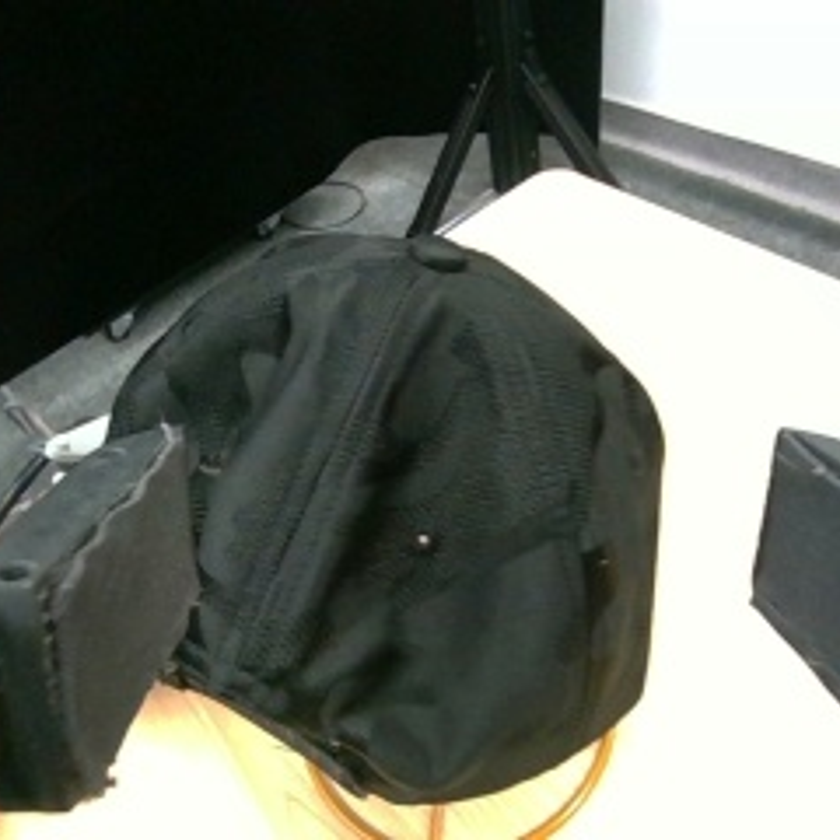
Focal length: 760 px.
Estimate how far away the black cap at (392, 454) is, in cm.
20.5
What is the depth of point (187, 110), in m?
1.392
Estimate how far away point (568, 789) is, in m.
0.340
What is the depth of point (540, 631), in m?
0.187
